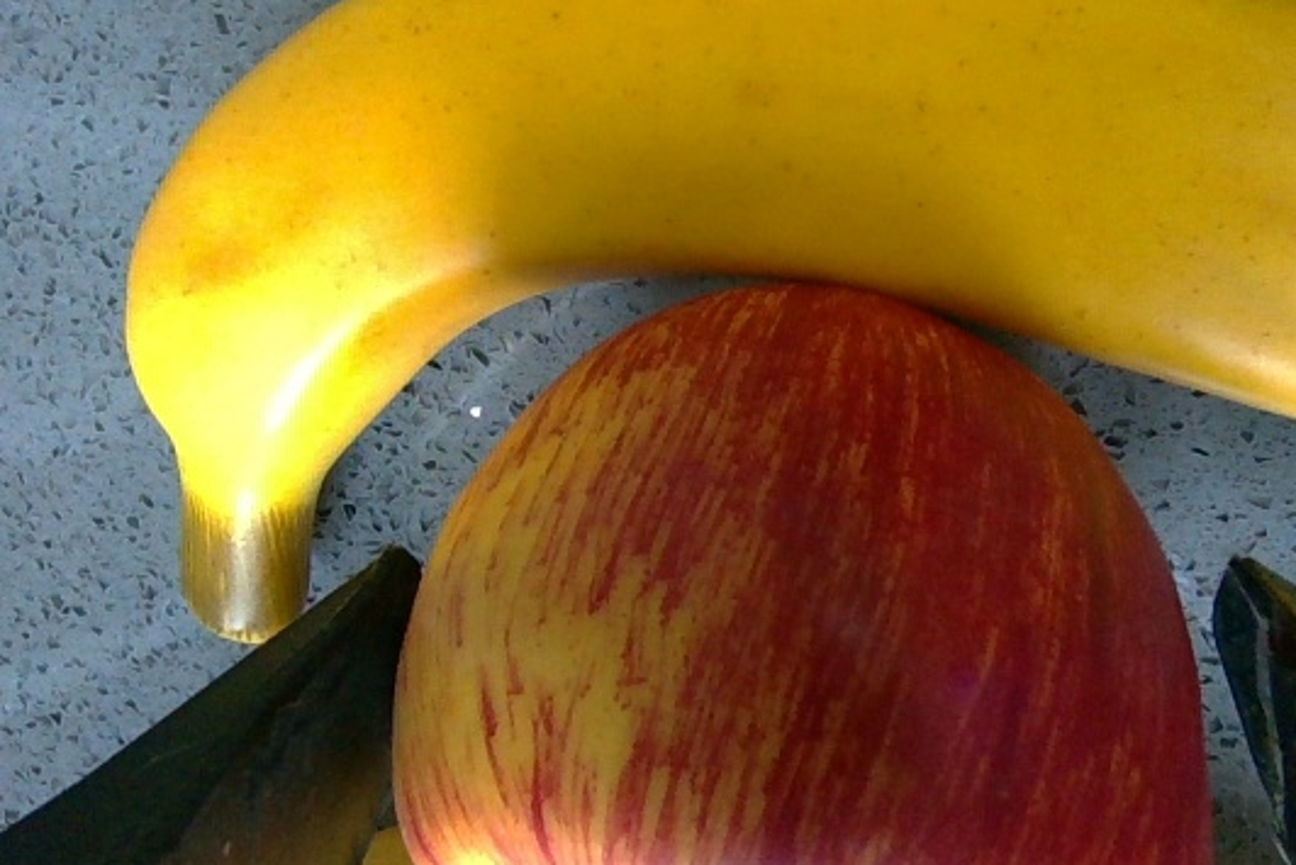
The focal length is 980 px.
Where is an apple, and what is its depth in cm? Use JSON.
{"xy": [797, 644], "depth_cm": 6.4}
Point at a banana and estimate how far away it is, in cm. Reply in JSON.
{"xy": [1224, 183], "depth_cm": 8.1}
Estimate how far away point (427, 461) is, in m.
0.15
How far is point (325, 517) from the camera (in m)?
0.16
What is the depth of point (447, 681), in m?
0.07
